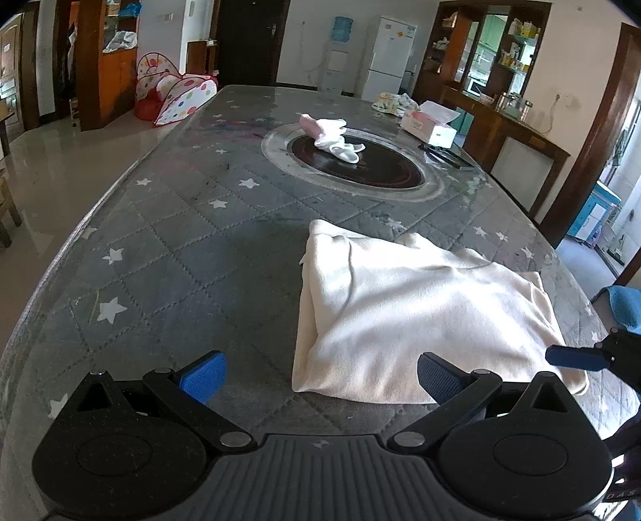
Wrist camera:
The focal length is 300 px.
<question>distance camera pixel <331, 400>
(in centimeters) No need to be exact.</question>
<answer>18</answer>
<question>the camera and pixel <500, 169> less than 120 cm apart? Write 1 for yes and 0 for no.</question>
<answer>0</answer>
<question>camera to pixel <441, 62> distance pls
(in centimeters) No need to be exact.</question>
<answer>304</answer>
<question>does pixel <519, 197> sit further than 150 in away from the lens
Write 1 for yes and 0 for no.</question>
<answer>0</answer>
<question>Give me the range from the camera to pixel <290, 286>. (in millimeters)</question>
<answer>239</answer>
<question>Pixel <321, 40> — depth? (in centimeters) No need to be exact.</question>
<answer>311</answer>
